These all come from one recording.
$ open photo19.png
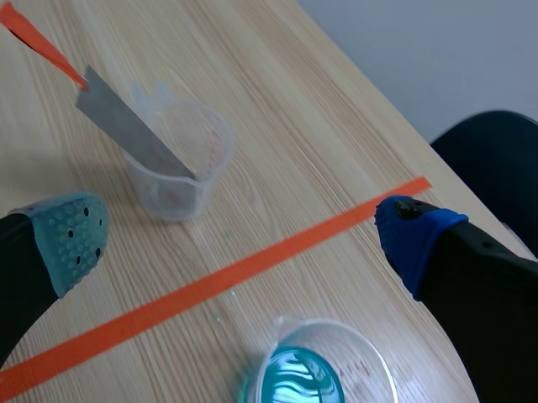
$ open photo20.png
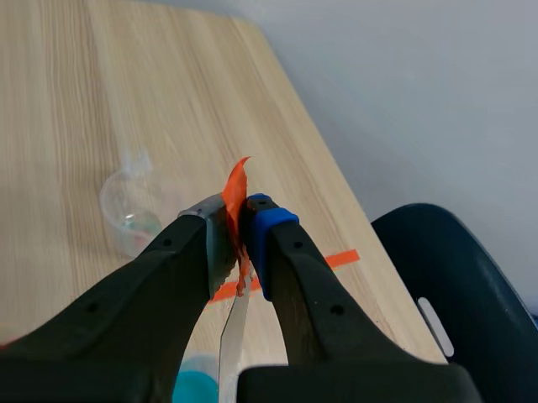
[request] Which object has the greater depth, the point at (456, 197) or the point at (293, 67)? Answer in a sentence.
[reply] My answer is the point at (456, 197).
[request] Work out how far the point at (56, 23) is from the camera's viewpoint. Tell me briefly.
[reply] About 578 mm.
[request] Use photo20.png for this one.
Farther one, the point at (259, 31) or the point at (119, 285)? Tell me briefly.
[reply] The point at (259, 31), I'd say.
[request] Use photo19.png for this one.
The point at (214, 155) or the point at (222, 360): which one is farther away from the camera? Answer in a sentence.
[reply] It would be the point at (214, 155).
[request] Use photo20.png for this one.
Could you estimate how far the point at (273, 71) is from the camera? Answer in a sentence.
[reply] The point at (273, 71) sits about 737 mm away.
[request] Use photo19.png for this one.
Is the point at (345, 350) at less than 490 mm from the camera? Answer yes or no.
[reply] Yes.
